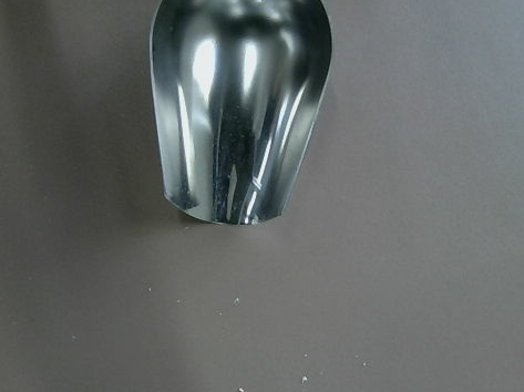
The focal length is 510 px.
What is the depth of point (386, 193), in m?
0.313
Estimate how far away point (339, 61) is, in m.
0.310
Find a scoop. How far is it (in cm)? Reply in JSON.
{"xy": [242, 37], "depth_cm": 27.6}
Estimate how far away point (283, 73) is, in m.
0.279
